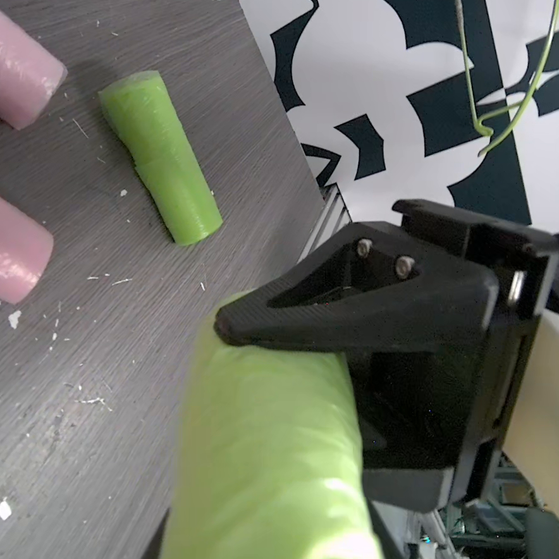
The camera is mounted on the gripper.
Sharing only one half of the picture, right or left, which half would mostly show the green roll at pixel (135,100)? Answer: left
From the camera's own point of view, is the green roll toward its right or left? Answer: left
